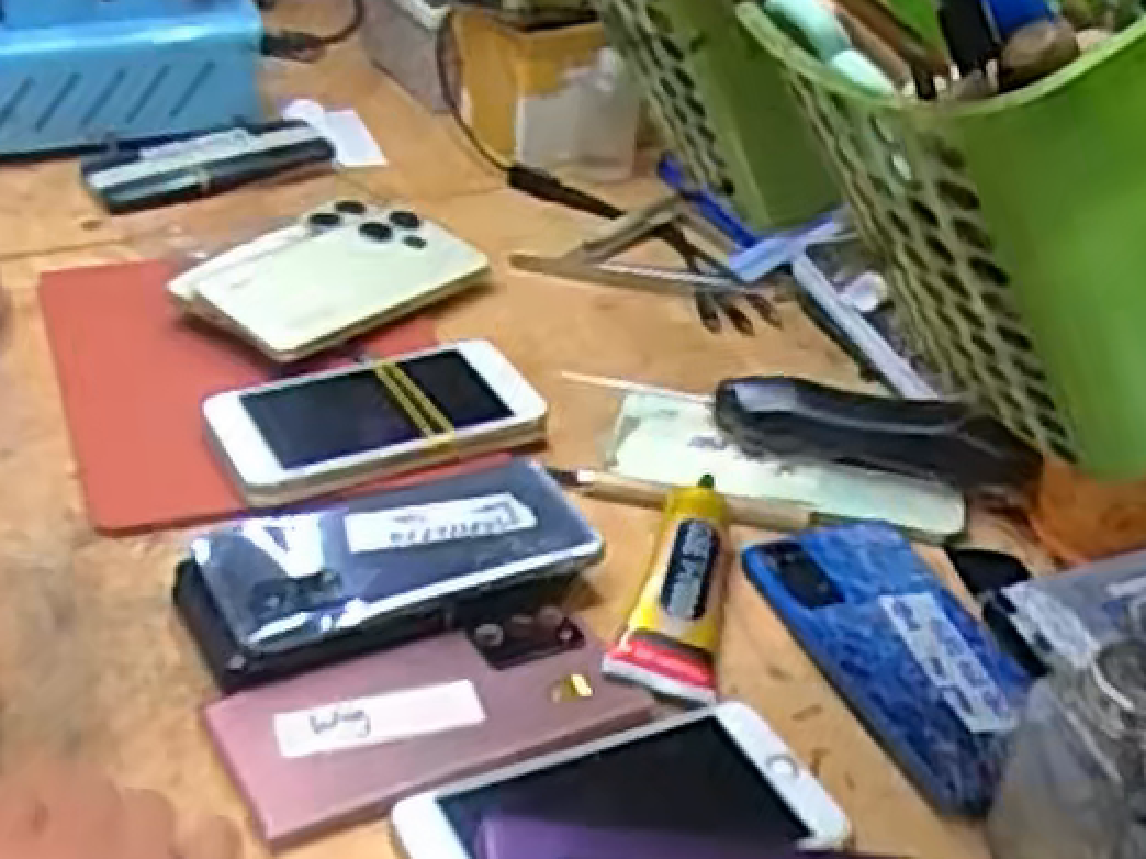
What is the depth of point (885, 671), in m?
0.648
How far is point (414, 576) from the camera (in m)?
0.665
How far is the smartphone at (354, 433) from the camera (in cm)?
77.3
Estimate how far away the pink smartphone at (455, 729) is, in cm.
61.6
